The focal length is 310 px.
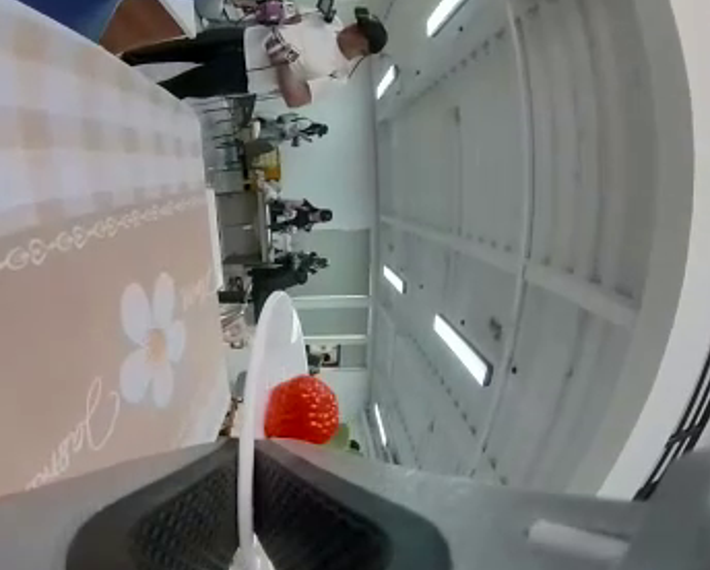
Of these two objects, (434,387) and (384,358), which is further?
(384,358)

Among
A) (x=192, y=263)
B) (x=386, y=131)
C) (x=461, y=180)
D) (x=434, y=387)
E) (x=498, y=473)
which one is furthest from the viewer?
(x=386, y=131)

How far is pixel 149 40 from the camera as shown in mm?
862

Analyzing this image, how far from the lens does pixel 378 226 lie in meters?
5.524

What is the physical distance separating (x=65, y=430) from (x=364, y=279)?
5.543 metres

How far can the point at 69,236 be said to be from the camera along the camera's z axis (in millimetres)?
176

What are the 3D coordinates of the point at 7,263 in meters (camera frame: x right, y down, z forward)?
(-0.210, -0.015, 0.115)

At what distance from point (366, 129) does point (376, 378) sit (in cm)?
424.1

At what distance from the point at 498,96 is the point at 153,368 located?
10.659ft

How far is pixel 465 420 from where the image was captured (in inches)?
137.58

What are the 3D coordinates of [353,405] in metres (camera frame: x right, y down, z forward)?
(0.051, 2.139, 5.479)

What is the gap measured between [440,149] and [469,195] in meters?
0.804

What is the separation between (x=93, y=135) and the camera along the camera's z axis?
0.201m

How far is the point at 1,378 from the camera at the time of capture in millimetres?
104

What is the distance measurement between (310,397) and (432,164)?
4290mm

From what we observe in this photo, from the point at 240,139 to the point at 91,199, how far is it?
168.24 inches

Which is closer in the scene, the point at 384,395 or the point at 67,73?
the point at 67,73

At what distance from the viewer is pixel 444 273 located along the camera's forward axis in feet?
13.038

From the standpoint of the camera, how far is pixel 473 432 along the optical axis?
3313 mm

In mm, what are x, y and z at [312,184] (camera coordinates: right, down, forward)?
(-653, -1684, 5120)

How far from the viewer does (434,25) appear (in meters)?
2.573

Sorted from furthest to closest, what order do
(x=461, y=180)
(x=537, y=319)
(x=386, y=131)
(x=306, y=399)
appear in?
1. (x=386, y=131)
2. (x=461, y=180)
3. (x=537, y=319)
4. (x=306, y=399)

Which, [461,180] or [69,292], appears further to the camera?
[461,180]
